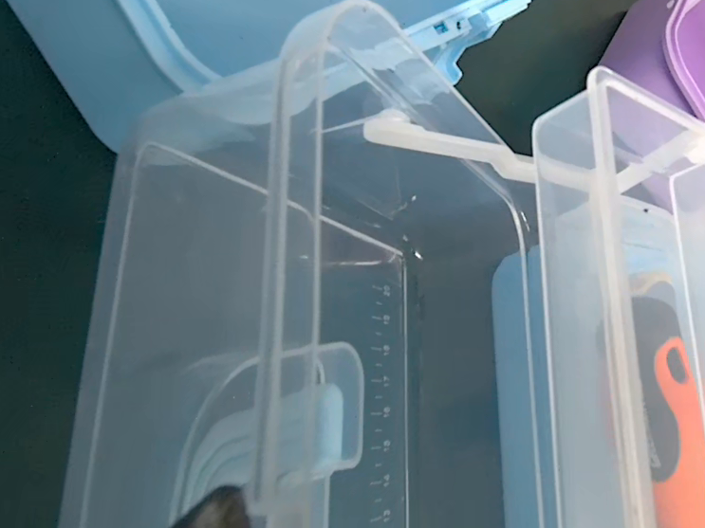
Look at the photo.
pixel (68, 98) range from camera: 225 mm
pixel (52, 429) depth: 209 mm
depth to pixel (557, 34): 374 mm
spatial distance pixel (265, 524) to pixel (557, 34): 342 mm
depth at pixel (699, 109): 322 mm
